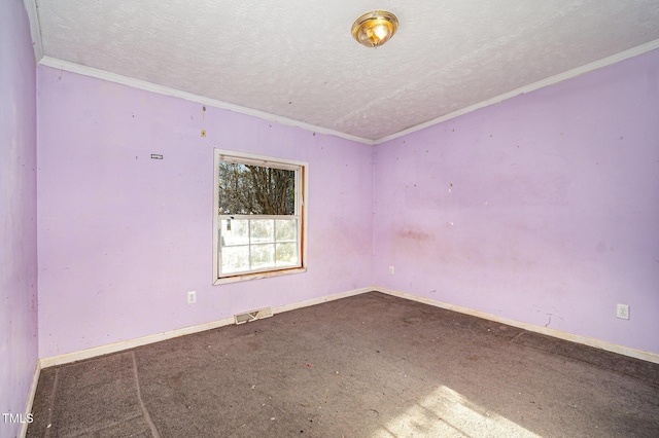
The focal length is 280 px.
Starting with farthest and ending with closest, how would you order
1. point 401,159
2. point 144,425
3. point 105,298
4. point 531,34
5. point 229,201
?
point 401,159 → point 229,201 → point 105,298 → point 531,34 → point 144,425

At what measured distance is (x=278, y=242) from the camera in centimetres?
367

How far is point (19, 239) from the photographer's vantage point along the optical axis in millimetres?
1598

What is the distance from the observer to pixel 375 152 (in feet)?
15.3

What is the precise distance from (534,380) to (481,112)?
9.07 ft

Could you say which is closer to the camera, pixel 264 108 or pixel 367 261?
pixel 264 108

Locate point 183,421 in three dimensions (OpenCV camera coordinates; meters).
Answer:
(-0.85, 1.18, 1.63)

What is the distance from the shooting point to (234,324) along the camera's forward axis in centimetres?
310

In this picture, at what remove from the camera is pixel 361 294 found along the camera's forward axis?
436 cm

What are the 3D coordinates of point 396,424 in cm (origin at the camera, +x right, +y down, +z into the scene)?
(39, 118, 161)

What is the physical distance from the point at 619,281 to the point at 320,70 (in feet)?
10.4

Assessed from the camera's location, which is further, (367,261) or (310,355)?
(367,261)

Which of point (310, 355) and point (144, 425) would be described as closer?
point (144, 425)

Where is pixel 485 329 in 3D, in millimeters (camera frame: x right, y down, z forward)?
(1646, 1168, 2961)

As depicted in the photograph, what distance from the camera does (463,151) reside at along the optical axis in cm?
348

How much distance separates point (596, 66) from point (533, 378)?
2.69m

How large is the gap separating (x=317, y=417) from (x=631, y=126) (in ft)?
10.9

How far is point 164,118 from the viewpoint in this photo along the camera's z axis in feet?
9.02

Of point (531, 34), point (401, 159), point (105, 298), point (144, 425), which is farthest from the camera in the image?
point (401, 159)

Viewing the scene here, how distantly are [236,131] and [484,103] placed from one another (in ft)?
9.41

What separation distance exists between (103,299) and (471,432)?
292 cm

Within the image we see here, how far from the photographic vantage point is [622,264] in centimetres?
239

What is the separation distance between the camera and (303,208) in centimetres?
380
